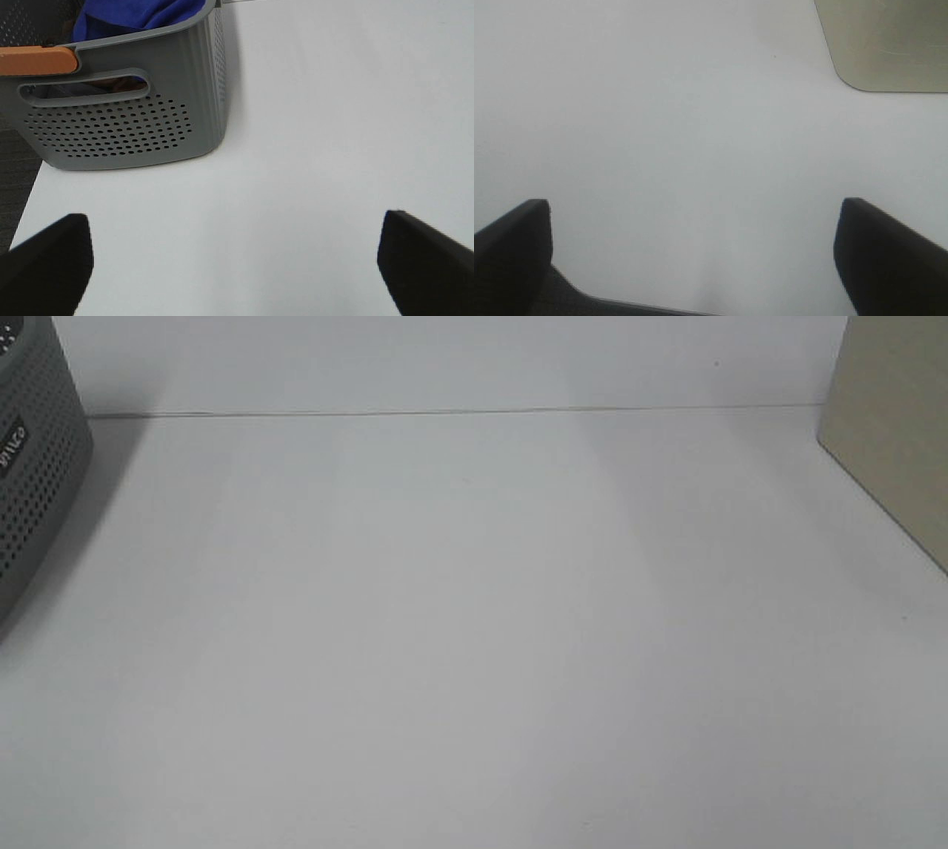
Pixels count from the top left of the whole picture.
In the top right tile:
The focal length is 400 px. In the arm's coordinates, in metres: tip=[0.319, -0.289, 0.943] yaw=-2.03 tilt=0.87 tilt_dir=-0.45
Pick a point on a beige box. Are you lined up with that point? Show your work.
Beige box: pixel (881, 15)
Where the gripper would land, going straight down: (689, 299)
Offset right in the picture ≈ 0.164 m
Offset up in the picture ≈ 0.216 m
Picture right, in the arm's axes = (cos(yaw), sin(yaw)) = (cos(-2.03), sin(-2.03)) = (-0.443, -0.896)
Picture up, in the arm's axes = (-sin(yaw), cos(yaw)) = (0.896, -0.443)
Move = offset right × picture right + offset up × picture up = 0.164 × (-0.443, -0.896) + 0.216 × (0.896, -0.443) = (0.121, -0.243) m
Target = tip + move = (0.319, -0.289) + (0.121, -0.243) = (0.440, -0.532) m
Length of the move = √(0.121² + (-0.243)²) = 0.271 m
Lined up (within 0.02 m)? 0.271 ≥ 0.02, so no
